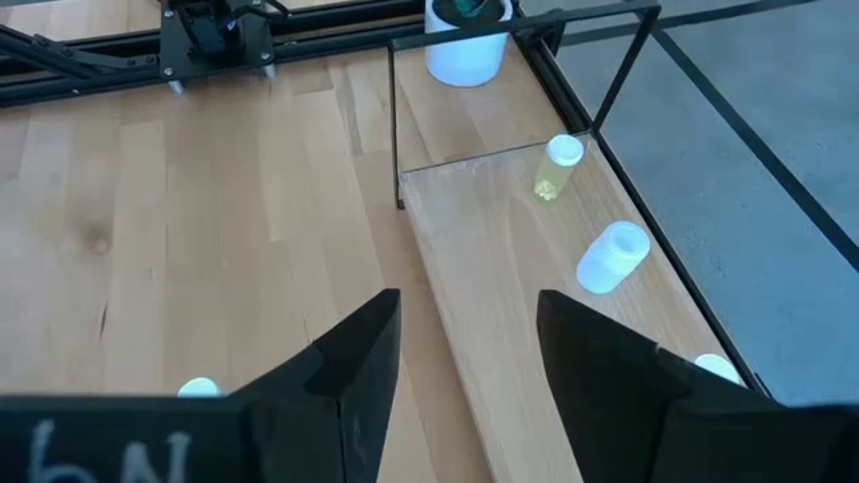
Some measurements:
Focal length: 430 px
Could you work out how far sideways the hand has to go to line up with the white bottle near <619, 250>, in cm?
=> To line the gripper up with the white bottle near <619, 250>, it needs to move 12.2 centimeters right.
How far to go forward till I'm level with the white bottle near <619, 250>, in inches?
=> The forward offset of the white bottle near <619, 250> from the gripper's fingertips along the tool axis is 7.1 inches.
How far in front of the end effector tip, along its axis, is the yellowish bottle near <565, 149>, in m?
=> Along the tool axis, the yellowish bottle near <565, 149> sits beyond the tool tip by 0.245 meters.
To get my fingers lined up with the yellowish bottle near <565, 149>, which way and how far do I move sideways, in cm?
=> The lateral move that lines the hand up with the yellowish bottle near <565, 149> is 9.7 centimeters right.
